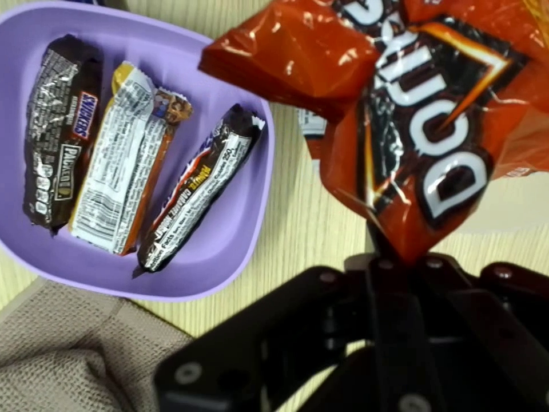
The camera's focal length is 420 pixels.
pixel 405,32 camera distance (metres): 0.114
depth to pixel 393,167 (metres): 0.120
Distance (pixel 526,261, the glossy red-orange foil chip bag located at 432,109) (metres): 0.254
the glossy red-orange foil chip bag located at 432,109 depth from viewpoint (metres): 0.114
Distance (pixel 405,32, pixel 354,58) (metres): 0.016
